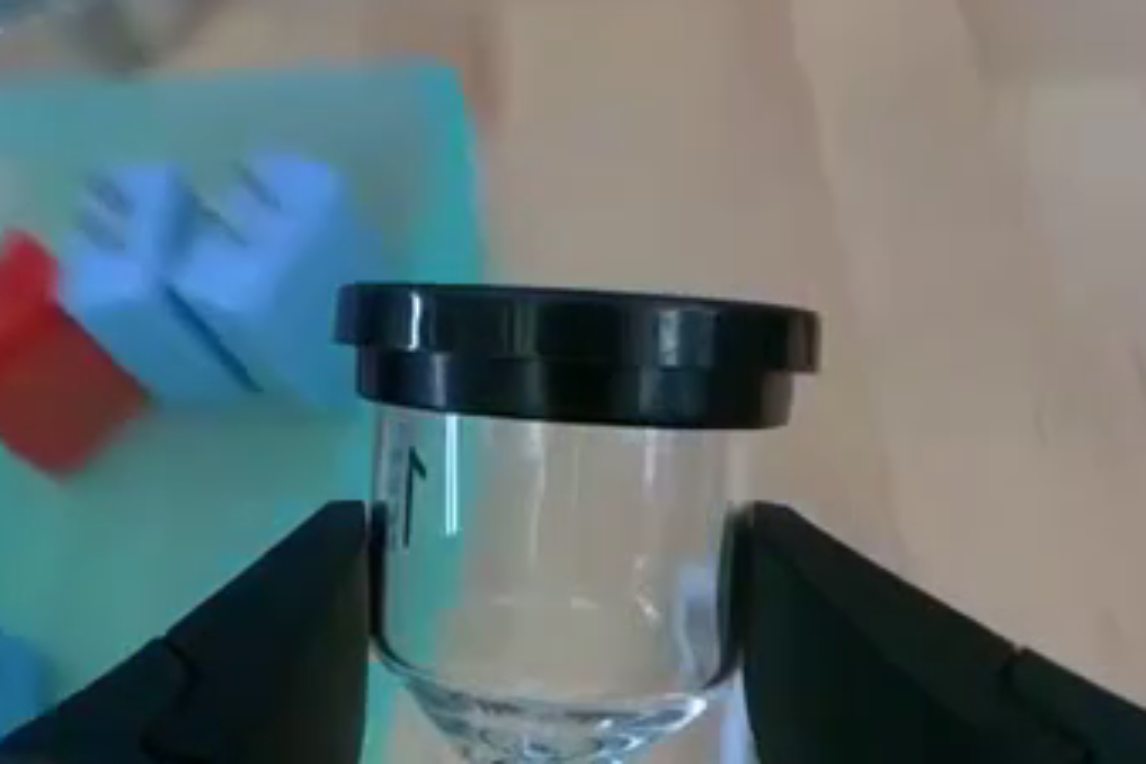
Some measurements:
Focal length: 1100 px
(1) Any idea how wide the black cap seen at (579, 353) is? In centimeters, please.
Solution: Looks like 1.1 cm.
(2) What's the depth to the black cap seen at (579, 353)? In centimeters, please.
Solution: Approximately 8.6 cm.
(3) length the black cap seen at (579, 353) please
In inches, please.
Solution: It comes to about 1.6 in.
